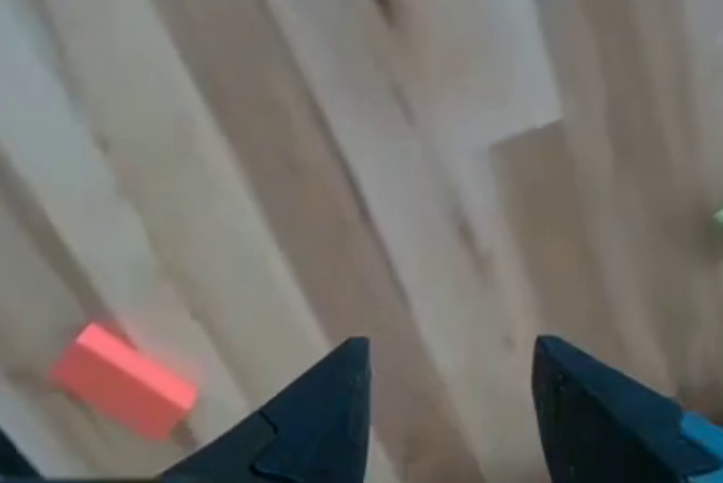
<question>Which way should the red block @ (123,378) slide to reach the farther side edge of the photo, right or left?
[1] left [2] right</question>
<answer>2</answer>
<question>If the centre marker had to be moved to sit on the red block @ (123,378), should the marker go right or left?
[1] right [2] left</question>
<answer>2</answer>
